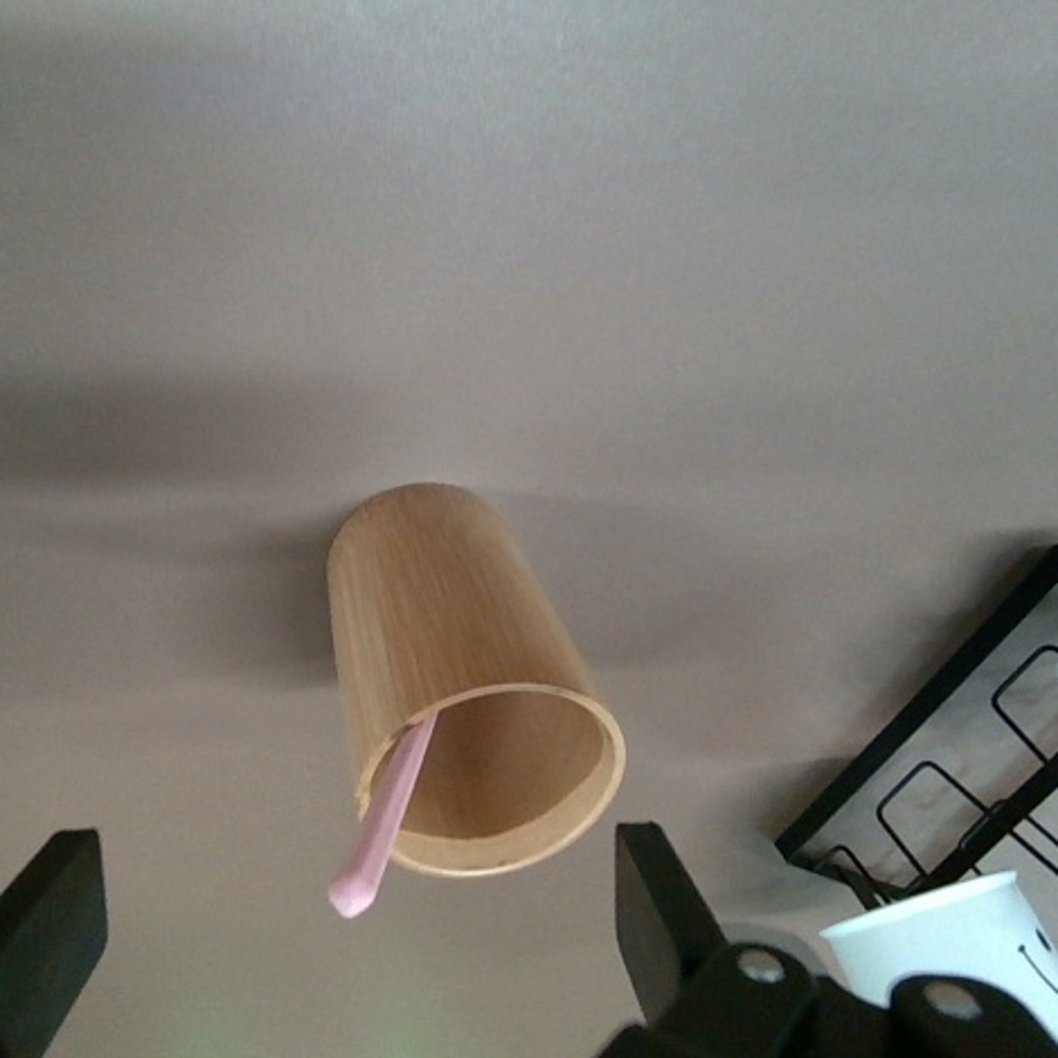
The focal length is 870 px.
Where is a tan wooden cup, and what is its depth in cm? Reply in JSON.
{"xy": [458, 653], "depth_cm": 26.2}
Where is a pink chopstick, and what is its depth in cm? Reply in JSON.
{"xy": [383, 840], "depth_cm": 19.2}
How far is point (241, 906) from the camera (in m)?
0.45
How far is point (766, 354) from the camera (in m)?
0.35
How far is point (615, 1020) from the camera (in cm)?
56.5
